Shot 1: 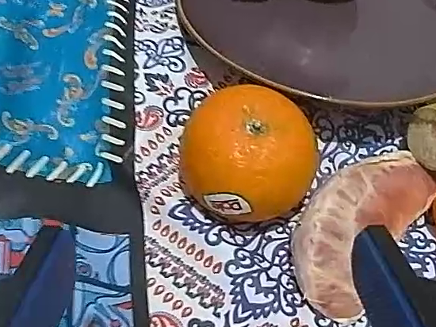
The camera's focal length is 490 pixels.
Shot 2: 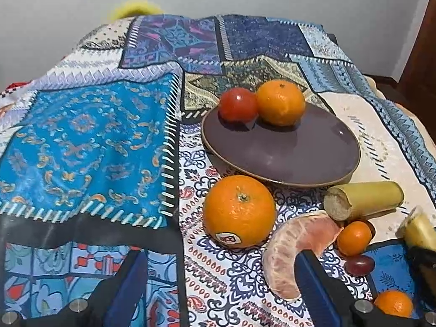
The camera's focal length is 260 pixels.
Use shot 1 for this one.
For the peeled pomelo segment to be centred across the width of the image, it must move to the left.
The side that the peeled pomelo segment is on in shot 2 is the right.
